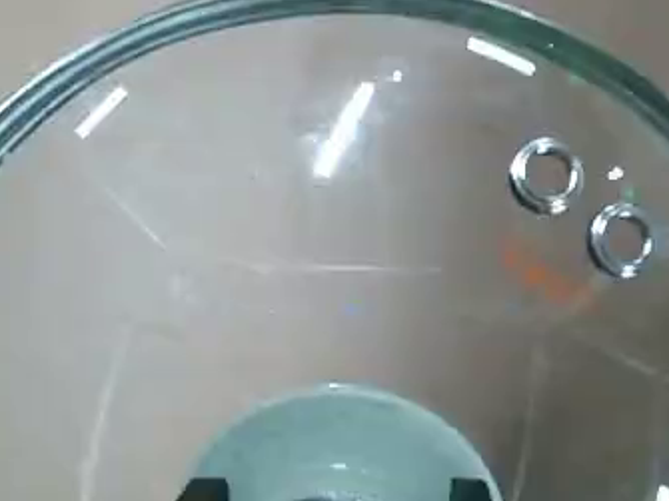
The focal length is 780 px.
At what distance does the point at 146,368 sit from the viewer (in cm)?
23.2

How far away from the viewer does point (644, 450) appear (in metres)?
0.179

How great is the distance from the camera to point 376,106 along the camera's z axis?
0.184 m

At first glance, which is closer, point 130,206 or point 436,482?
point 436,482

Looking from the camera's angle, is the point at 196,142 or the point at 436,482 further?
the point at 196,142

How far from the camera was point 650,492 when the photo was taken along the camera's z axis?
17.5 cm

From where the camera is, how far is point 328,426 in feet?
0.450

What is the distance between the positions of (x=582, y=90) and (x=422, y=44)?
0.036m

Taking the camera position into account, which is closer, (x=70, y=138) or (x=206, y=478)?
(x=206, y=478)

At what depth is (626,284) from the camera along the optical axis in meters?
0.183

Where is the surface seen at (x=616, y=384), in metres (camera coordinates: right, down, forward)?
(0.071, 0.034, 0.191)

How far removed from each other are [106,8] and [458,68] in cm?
29.8

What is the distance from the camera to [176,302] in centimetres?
22.2

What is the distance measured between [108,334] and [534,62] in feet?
0.451

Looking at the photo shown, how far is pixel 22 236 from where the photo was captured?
0.643 feet

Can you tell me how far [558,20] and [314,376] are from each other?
257 millimetres

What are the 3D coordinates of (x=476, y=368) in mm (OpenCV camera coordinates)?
(42, 35, 225)
